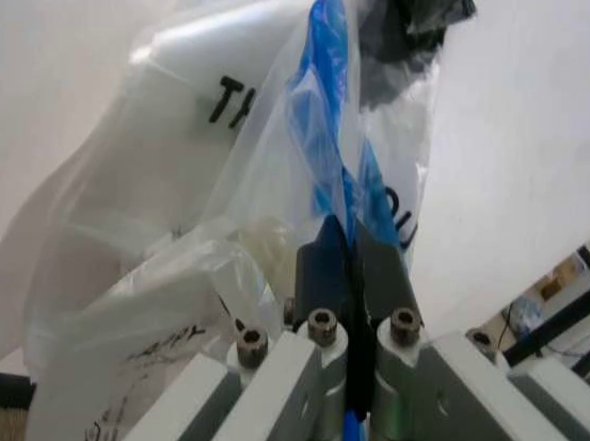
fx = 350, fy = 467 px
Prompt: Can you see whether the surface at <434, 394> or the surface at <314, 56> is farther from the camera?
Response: the surface at <314, 56>

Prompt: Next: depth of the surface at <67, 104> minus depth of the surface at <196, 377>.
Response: 18.8 cm

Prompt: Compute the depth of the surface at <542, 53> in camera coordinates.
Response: 32.2 cm

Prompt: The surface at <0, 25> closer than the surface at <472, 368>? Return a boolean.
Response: false

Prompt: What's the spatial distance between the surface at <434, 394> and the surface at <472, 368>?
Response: 1.1 cm

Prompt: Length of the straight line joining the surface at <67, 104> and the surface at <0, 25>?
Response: 4.8 cm

